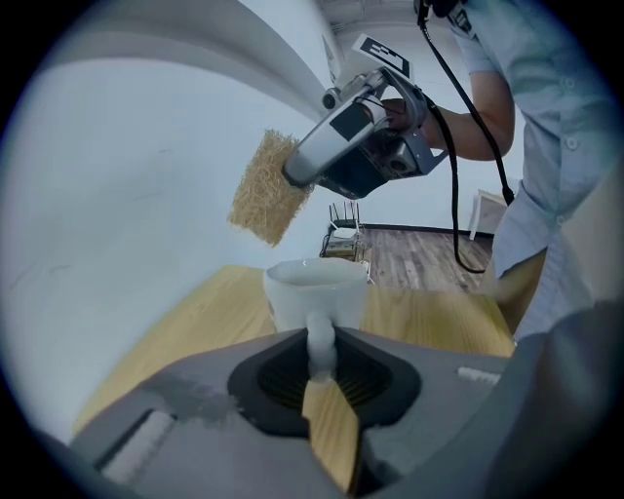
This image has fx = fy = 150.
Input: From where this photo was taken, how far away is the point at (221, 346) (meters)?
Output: The point at (221, 346) sits about 0.18 meters away.
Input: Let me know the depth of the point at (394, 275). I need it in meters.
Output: 1.24 meters or so.
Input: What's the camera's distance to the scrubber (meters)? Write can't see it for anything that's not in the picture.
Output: Maybe 0.10 meters.
